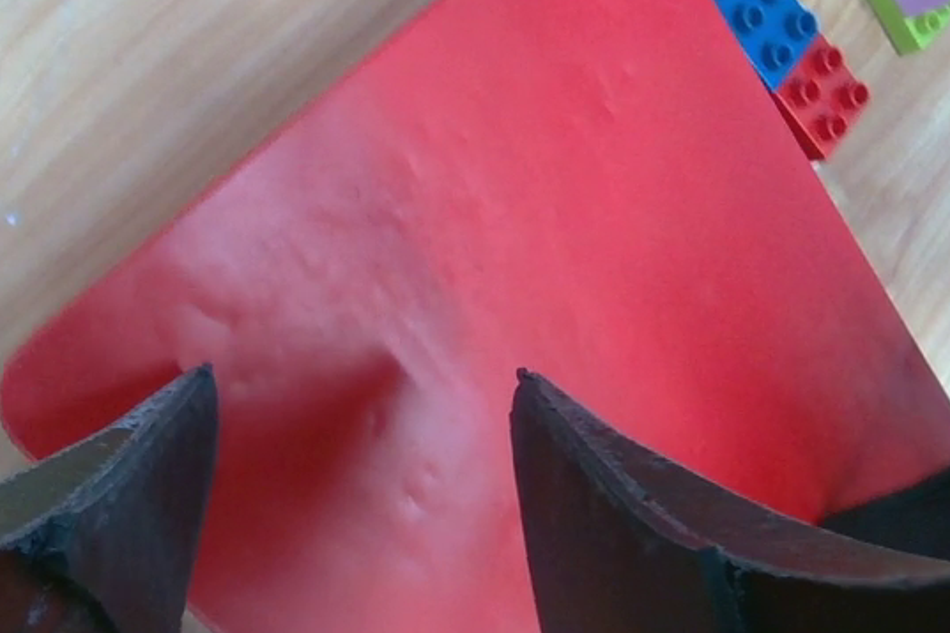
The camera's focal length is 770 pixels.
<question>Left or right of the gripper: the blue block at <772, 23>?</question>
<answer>right</answer>
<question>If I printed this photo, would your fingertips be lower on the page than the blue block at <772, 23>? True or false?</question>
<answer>true</answer>
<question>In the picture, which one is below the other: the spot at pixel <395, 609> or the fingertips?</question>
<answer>the spot at pixel <395, 609></answer>
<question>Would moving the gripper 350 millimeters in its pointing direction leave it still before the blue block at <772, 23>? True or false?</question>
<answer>false</answer>
